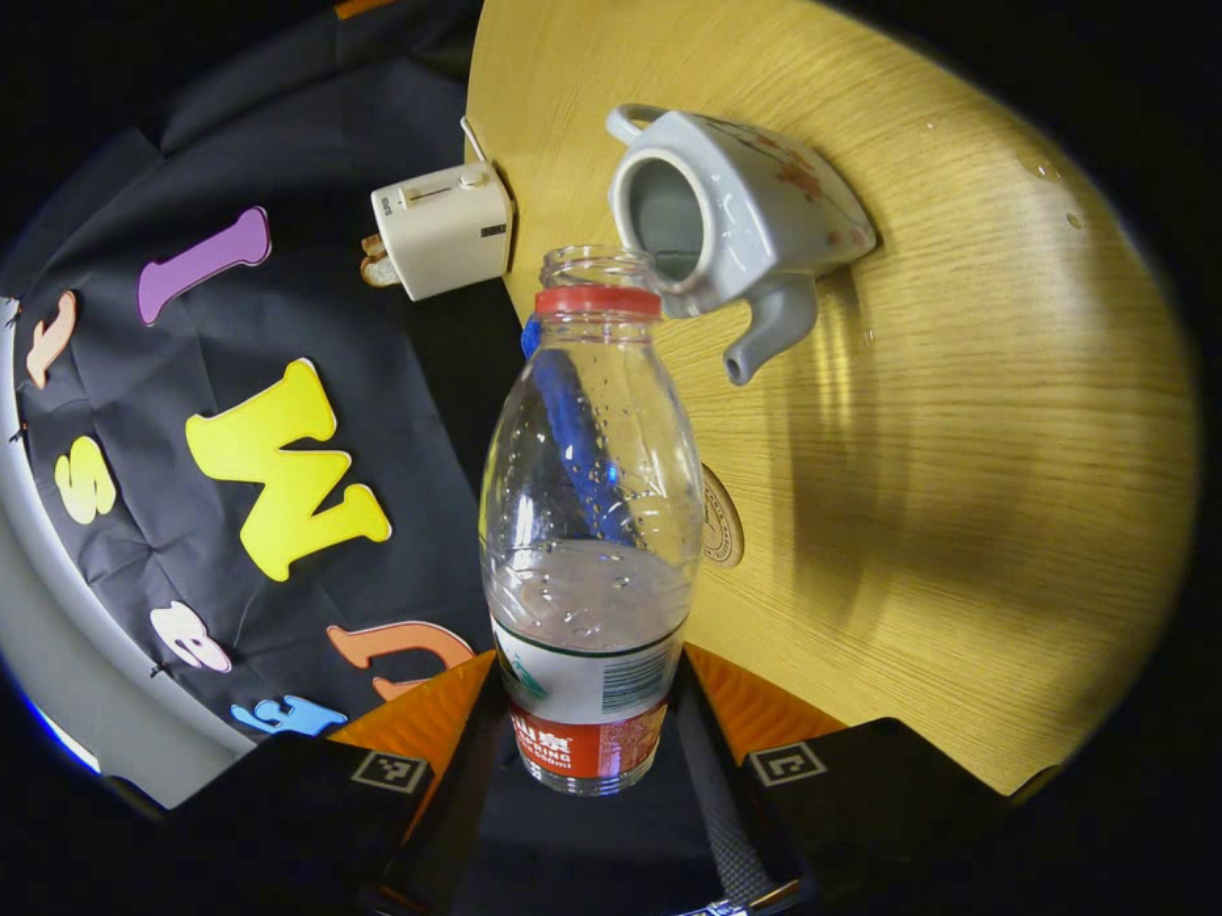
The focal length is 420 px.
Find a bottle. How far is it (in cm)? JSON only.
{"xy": [591, 503], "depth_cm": 8.8}
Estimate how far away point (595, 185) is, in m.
0.215
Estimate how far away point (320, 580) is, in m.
0.603
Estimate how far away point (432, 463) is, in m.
0.615
